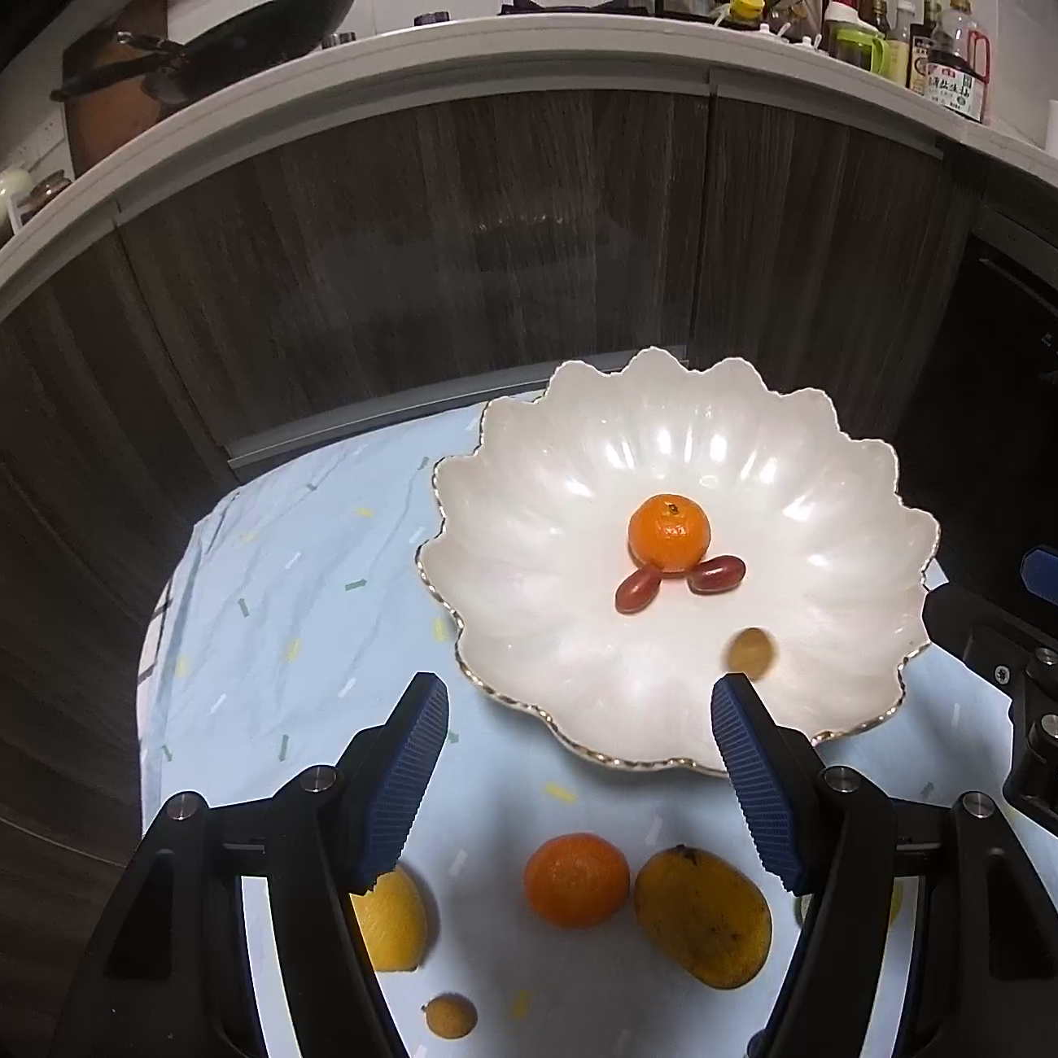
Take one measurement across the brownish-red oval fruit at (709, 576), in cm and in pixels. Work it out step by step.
True size ≈ 3.5 cm
Opposite edges: (687, 582), (745, 568)
Apparent size = √((745 - 687)² + (582 - 568)²) = 60 px
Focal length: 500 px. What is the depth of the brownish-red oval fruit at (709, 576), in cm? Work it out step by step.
Distance = focal length × true size / apparent size = 500 × 3.5 / 60 = 29.2 cm
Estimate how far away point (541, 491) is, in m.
0.318
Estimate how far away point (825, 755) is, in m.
0.224
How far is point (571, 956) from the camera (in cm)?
17.3
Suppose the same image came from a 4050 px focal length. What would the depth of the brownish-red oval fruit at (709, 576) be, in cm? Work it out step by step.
Distance = focal length × true size / apparent size = 4050 × 3.5 / 60 = 236.2 cm
